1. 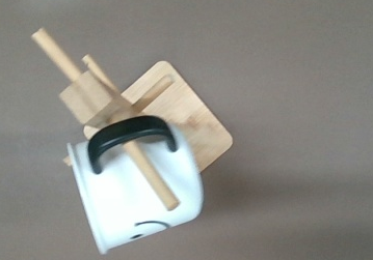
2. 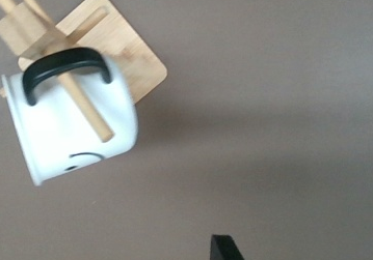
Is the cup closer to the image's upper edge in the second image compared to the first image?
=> yes
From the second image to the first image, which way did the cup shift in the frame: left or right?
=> right
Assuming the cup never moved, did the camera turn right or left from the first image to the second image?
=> right
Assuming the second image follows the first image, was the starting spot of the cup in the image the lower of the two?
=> yes
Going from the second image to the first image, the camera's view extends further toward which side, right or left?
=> left
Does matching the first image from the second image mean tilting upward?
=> yes
